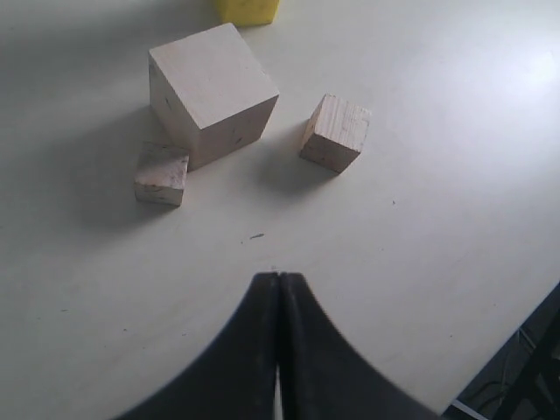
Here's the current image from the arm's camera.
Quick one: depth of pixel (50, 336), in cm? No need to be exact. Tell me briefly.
In camera coordinates, pixel (50, 336) has a depth of 32 centimetres.

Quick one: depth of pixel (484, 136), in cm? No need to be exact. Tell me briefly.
In camera coordinates, pixel (484, 136) has a depth of 51 centimetres.

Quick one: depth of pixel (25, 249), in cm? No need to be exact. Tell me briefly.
In camera coordinates, pixel (25, 249) has a depth of 34 centimetres.

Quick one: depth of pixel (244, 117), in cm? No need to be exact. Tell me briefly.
In camera coordinates, pixel (244, 117) has a depth of 36 centimetres.

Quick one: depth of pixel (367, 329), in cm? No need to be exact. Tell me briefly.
In camera coordinates, pixel (367, 329) has a depth of 39 centimetres.

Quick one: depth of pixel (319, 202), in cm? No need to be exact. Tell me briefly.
In camera coordinates, pixel (319, 202) has a depth of 42 centimetres.

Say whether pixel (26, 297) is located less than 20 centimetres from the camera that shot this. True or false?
false

